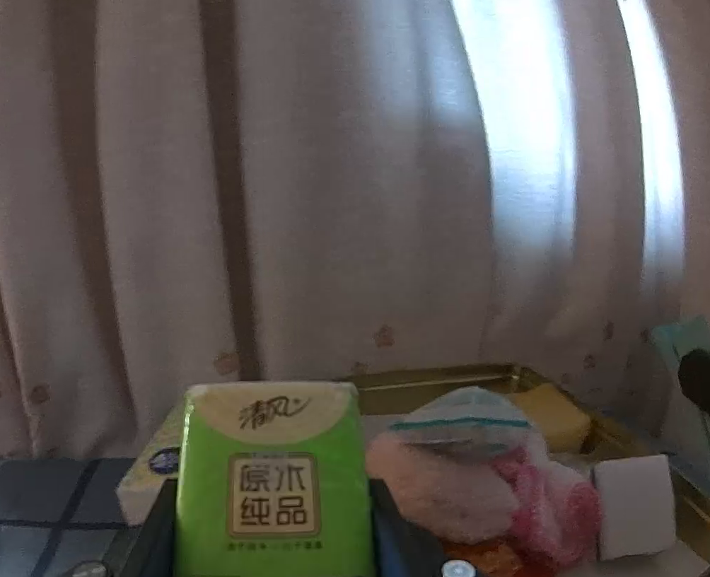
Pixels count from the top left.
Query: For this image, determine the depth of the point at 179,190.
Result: 10.9 inches
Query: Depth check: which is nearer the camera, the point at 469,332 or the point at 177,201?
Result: the point at 177,201
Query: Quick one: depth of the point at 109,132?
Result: 10.1 inches
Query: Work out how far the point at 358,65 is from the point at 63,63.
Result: 8.6 inches
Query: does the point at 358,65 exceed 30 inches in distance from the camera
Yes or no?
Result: no
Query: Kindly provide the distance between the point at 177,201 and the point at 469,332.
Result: 10.2 inches
